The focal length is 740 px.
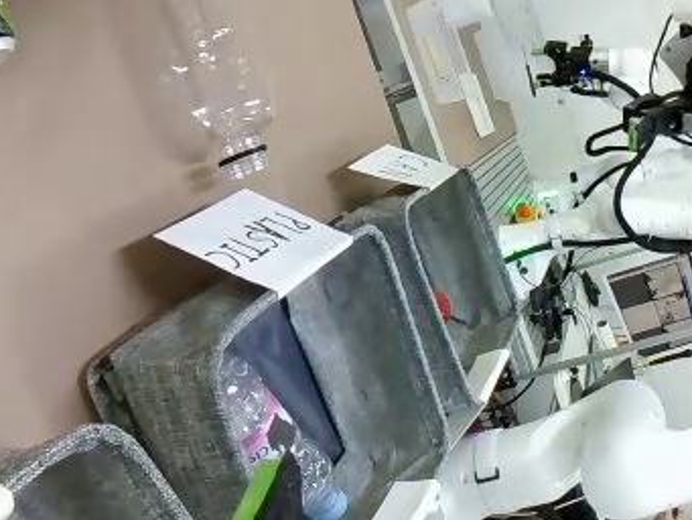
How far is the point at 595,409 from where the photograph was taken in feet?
2.975

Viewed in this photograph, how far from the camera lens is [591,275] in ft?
9.452

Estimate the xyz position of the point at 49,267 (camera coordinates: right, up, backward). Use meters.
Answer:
(-0.180, -0.002, -0.424)

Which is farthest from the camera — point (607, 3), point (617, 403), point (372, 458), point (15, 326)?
point (607, 3)

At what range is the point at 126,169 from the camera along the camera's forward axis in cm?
51.2

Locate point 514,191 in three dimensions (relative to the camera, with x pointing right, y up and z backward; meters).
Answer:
(0.557, 0.230, -2.406)

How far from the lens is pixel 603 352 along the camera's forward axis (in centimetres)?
258.3

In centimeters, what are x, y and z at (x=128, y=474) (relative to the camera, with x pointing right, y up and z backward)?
(-10.3, -9.7, -32.3)

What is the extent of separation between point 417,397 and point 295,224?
21.0cm

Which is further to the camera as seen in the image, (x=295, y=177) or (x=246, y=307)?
(x=295, y=177)

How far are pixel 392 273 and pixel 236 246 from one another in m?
0.177

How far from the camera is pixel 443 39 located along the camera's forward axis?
204.9 centimetres

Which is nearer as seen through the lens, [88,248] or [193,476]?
[193,476]

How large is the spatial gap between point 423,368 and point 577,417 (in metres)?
0.372

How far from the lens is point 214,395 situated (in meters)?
0.376

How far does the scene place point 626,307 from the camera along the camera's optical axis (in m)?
2.900

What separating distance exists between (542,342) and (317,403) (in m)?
1.594

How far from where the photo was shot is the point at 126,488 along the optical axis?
1.075 feet

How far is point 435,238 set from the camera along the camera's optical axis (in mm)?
960

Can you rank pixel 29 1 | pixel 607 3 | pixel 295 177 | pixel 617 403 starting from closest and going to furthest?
pixel 29 1 < pixel 295 177 < pixel 617 403 < pixel 607 3

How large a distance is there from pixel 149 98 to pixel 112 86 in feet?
0.134

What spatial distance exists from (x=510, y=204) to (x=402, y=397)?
5.605 ft

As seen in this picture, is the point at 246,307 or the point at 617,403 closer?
the point at 246,307
